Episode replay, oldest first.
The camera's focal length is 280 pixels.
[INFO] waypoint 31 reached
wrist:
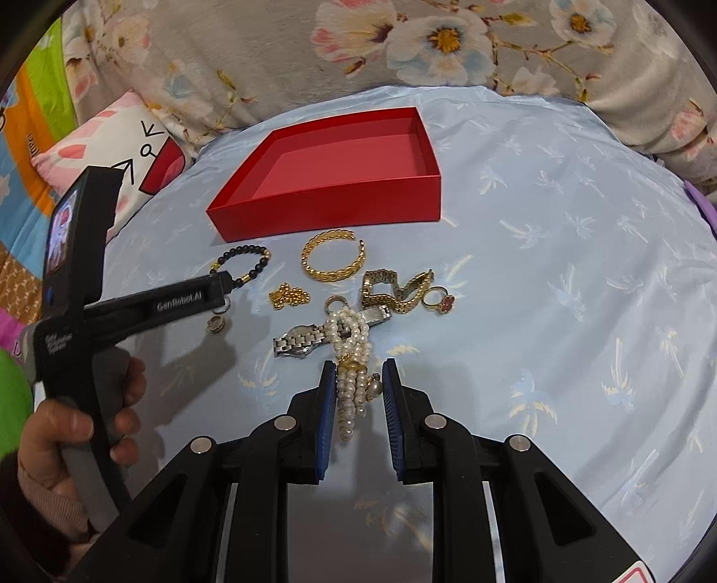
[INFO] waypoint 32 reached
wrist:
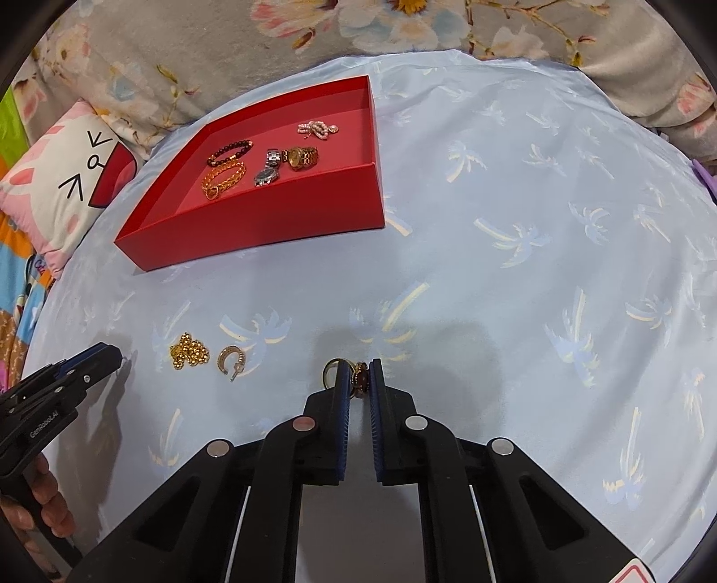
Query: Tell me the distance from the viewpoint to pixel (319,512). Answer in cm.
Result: 9.8 centimetres
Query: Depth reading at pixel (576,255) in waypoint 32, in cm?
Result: 14.0 centimetres
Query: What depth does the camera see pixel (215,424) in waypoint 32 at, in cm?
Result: 12.9 centimetres
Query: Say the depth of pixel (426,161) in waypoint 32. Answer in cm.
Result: 20.9 centimetres
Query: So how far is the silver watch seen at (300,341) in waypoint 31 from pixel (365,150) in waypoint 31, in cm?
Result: 31.2 centimetres
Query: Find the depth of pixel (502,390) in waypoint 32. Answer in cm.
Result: 11.3 centimetres
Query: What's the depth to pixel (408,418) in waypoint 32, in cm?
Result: 7.7 centimetres
